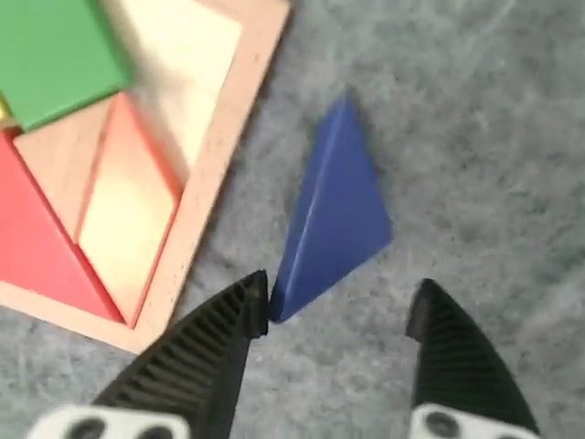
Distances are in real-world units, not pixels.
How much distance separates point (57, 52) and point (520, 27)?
129 millimetres

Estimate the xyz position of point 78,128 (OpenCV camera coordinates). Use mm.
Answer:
(-60, -25, 120)

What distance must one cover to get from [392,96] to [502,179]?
0.044 metres

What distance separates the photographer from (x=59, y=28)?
112 millimetres

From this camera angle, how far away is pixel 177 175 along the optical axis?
0.127 metres

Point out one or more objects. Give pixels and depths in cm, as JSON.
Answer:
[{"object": "wooden tray", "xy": [220, 155], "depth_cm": 12.3}, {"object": "dark blue triangle", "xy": [334, 210], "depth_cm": 11.7}]

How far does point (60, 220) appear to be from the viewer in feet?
0.422

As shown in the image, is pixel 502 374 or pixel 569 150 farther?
pixel 569 150

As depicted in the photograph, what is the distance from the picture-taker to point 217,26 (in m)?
0.118

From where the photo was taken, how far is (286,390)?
0.159 metres

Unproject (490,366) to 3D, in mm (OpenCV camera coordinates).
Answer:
(42, 32, 87)

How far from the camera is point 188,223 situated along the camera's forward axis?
0.129 m

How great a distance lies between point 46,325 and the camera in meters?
0.154

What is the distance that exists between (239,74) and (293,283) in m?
0.060

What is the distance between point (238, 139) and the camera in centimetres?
12.2

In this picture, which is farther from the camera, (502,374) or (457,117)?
(457,117)

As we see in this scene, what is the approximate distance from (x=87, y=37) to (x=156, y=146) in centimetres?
3.3

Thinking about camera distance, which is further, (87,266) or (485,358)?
(87,266)
